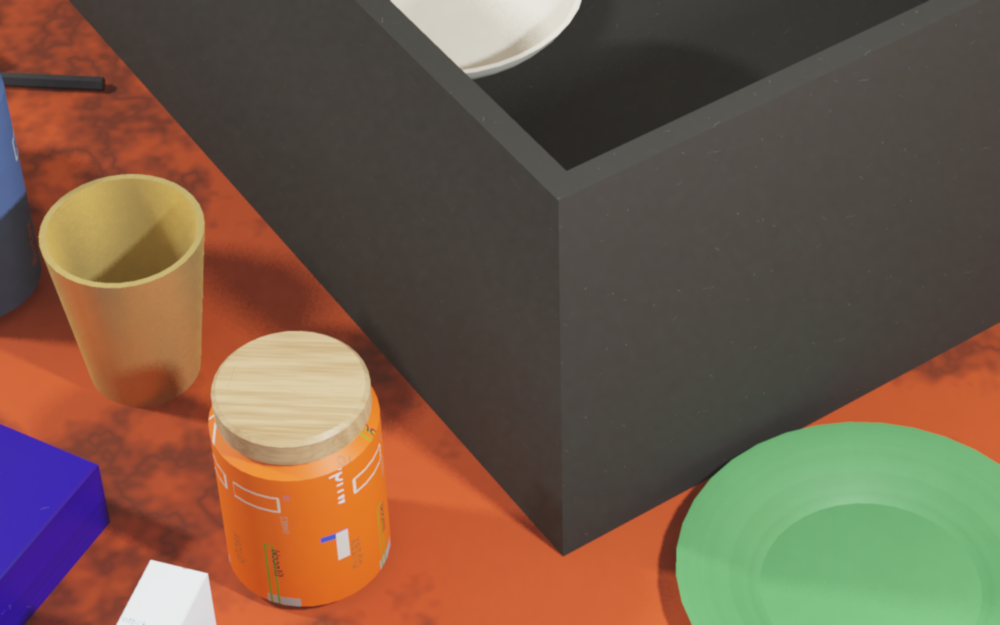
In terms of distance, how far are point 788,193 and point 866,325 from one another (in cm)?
12.4

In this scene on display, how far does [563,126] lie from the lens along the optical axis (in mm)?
1393

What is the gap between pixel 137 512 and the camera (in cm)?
121.5

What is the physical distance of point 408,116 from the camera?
1128mm

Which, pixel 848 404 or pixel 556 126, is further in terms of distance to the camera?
pixel 556 126

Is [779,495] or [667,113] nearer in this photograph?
[779,495]

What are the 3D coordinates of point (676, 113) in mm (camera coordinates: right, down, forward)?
(94, -106, 1398)

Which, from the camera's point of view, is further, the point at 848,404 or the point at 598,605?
the point at 848,404

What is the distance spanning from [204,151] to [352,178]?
7.64 inches

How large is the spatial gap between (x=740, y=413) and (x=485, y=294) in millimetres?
144

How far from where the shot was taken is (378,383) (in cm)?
126.9

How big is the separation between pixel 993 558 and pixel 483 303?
0.841 feet

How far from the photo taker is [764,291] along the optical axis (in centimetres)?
115.4

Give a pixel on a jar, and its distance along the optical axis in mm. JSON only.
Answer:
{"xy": [300, 468], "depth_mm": 1106}

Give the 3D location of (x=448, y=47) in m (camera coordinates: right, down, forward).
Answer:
(-0.026, -0.135, 1.336)

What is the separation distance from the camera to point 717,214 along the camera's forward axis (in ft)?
3.608

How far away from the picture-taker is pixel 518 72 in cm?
142.6

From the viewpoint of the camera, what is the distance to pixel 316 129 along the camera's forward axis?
1.231m
